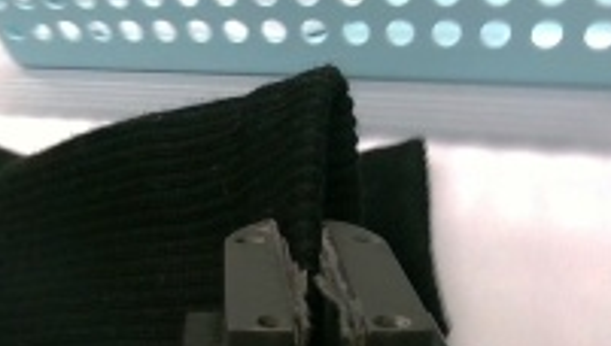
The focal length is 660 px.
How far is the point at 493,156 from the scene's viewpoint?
213mm

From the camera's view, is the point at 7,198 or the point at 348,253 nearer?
the point at 348,253

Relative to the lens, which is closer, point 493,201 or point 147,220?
point 147,220

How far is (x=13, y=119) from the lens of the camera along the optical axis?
272mm

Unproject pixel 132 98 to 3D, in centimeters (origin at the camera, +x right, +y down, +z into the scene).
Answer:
(-7.0, -3.0, 26.7)

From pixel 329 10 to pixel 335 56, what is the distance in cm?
1.9

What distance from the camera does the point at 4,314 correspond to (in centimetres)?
16.8

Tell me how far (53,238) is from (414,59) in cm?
13.3

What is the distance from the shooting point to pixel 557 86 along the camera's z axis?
0.23 m

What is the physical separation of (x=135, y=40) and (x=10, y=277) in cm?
12.1

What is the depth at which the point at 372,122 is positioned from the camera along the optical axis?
0.763 feet

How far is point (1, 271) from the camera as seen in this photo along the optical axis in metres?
0.18

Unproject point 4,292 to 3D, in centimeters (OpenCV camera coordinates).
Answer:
(-8.2, 3.3, 17.2)

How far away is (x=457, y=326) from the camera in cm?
17.2

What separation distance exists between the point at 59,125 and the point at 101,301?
0.415ft

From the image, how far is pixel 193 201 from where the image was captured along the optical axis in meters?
0.16

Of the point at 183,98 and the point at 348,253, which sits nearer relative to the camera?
the point at 348,253

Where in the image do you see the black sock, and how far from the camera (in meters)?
[107, 256], 0.164 meters
